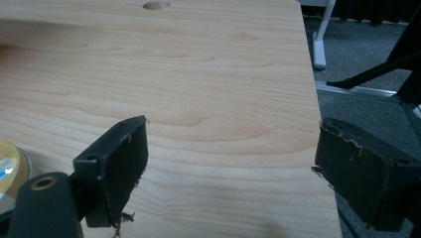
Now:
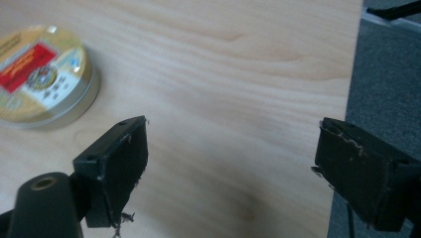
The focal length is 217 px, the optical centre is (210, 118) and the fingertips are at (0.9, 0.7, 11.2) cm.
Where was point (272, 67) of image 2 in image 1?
[240, 146]
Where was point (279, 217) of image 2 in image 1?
out of view
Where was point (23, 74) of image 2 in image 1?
out of view
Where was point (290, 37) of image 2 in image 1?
[253, 113]
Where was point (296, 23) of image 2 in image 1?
[256, 100]
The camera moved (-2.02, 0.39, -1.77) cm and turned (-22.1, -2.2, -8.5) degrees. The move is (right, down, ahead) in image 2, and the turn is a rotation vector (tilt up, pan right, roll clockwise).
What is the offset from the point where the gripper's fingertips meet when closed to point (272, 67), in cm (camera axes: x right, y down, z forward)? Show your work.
Same point in image 1: (240, 146)
Lens distortion: small
Corrected for the turn = (240, 146) rotated by (22.1, 2.2, 8.5) degrees = (251, 66)
Parallax in x = 251 − 272 = -21 px
Pixels from centre = 251 − 210 = 41 px
Depth = (focal length × move right − pixels from centre × move ahead) ÷ parallax = (217 × (-2.02) − 41 × (-1.77)) ÷ (-21) = (-438.34 − (-72.57)) ÷ (-21) = -365.77 ÷ (-21) = 17.4 cm
Right of the camera = (x − centre x) × depth ÷ focal length = (272 − 210) × 17.4 ÷ 217 = 5.0 cm
Down from the camera = (y − centre y) × depth ÷ focal length = (67 − 118) × 17.4 ÷ 217 = -4.1 cm
From the fingertips = (right, down, depth) − fingertips = (5.0, -4.1, 17.4) − (0.9, 0.7, 11.2) = (4.1, -4.8, 6.2) cm
Would the fingertips close on that exact spot? no
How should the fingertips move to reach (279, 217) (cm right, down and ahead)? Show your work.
Same point in image 1: out of view, so can't triangulate
Depth by eye ≈ 13.0 cm
Right of the camera = (x − centre x) × depth ÷ focal length = (279 − 210) × 13.0 ÷ 217 = 4.1 cm
Down from the camera = (y − centre y) × depth ÷ focal length = (217 − 118) × 13.0 ÷ 217 = 5.9 cm
From the fingertips = (right, down, depth) − fingertips = (4.1, 5.9, 13.0) − (0.9, 0.7, 11.2) = (3.2, 5.2, 1.8) cm
Would the fingertips close on that exact spot? no
